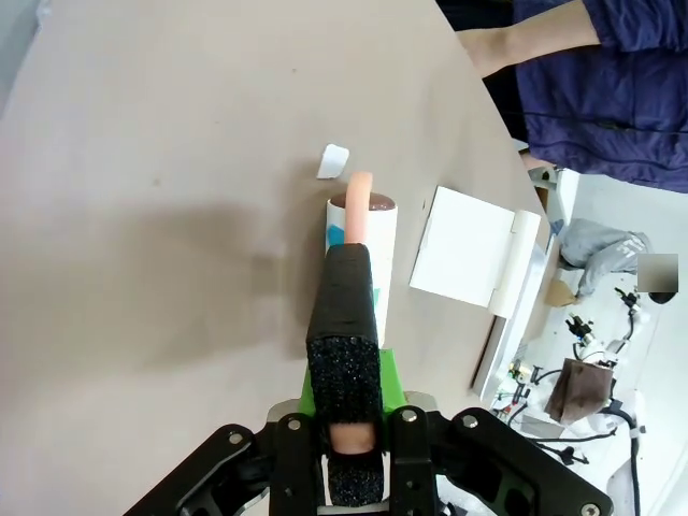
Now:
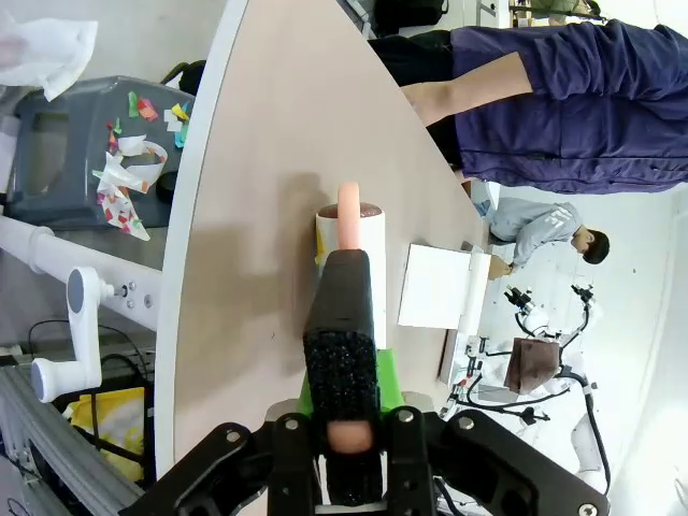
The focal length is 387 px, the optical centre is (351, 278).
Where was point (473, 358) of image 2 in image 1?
[522, 385]
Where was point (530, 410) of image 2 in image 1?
[570, 449]
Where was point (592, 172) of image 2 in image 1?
[672, 152]
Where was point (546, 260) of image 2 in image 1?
[614, 295]
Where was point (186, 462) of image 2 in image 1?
on the gripper
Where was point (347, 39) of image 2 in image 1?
out of view
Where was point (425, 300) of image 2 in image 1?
[449, 260]
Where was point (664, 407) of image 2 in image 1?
out of view
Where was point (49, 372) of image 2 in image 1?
out of view
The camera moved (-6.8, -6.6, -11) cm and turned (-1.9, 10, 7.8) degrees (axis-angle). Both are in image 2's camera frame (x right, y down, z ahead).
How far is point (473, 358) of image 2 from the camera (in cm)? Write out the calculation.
In image 1: (522, 385)
Lens distortion: too large to triangulate
Depth: about 224.2 cm
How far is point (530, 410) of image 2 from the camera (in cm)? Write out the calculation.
In image 1: (570, 449)
Lens distortion: too large to triangulate
Depth: about 251.9 cm
